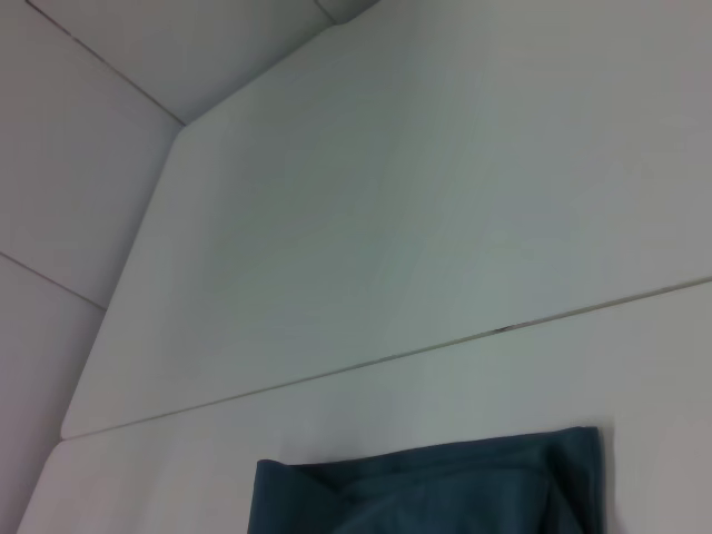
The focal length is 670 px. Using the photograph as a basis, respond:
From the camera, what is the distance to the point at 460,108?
2.263 ft

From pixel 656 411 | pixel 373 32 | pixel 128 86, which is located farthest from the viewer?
pixel 128 86

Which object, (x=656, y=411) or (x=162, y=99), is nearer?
(x=656, y=411)

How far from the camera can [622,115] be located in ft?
1.745

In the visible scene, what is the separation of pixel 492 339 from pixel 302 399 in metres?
0.203

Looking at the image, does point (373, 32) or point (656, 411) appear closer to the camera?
point (656, 411)

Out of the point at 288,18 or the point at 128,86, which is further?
the point at 128,86

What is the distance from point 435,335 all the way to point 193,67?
0.822 meters

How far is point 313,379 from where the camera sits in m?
0.622

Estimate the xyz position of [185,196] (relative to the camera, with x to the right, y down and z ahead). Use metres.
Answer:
(-0.287, -0.120, 1.092)

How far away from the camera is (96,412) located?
0.907 m

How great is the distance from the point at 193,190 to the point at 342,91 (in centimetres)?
32.6

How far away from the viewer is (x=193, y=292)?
893 mm

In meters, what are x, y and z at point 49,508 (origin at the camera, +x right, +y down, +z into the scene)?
(-0.395, 0.301, 0.858)

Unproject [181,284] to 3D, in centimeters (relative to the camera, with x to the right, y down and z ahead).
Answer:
(-24.9, 1.9, 93.1)

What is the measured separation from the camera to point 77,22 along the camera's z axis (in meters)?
1.118

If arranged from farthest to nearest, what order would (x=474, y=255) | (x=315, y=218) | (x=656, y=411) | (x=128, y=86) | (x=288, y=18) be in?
(x=128, y=86)
(x=288, y=18)
(x=315, y=218)
(x=474, y=255)
(x=656, y=411)

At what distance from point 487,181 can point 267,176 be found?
406 millimetres

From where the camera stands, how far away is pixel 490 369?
0.488 metres

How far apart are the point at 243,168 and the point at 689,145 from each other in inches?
25.92

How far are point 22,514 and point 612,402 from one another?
2.805ft

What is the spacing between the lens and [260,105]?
1.071 meters

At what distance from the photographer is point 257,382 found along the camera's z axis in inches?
26.85
